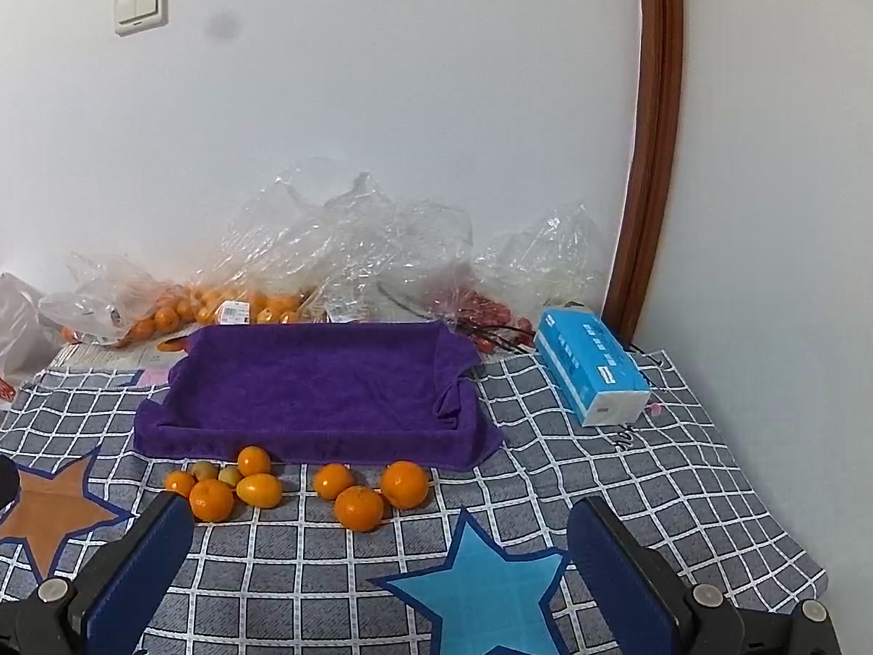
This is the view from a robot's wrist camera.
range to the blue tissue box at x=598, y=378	44 centimetres
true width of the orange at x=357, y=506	4 centimetres
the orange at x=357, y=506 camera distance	36 centimetres
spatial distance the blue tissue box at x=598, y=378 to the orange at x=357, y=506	29 centimetres
